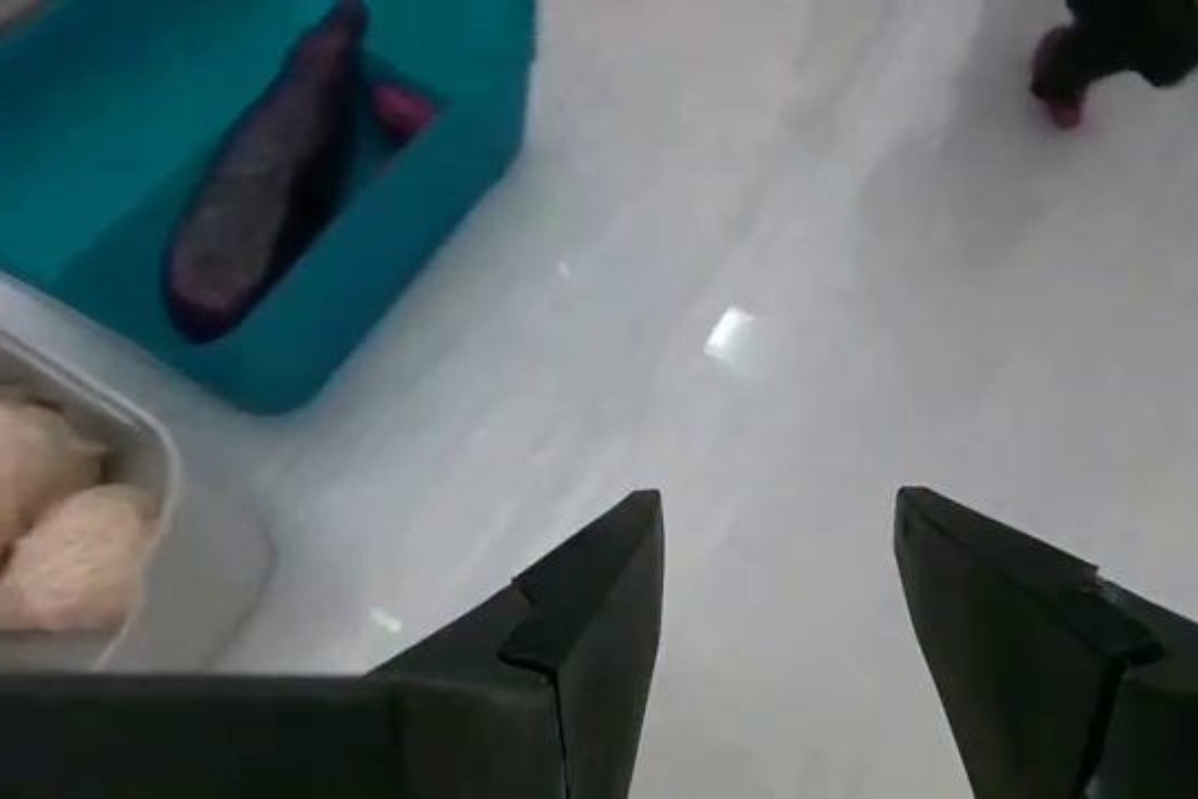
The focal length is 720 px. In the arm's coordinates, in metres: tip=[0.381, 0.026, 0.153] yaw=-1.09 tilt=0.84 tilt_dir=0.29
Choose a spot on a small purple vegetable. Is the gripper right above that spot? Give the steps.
Small purple vegetable: pixel (404, 112)
Going straight down, the gripper lands at: (650, 663)
Offset right in the image ≈ -0.109 m
Offset up in the image ≈ 0.199 m
Image right, in the arm's axes = (cos(yaw), sin(yaw)) = (cos(-1.09), sin(-1.09)) = (0.462, -0.887)
Image up, in the arm's axes = (-sin(yaw), cos(yaw)) = (0.887, 0.462)
Move = offset right · image right + offset up · image up = -0.109 · (0.462, -0.887) + 0.199 · (0.887, 0.462) = (0.126, 0.189) m
Goal = tip + move = (0.381, 0.026) + (0.126, 0.189) = (0.507, 0.215) m
Distance to move = √(0.126² + 0.189²) = 0.227 m
Lined up (within 0.02 m)? 0.227 ≥ 0.02, so no
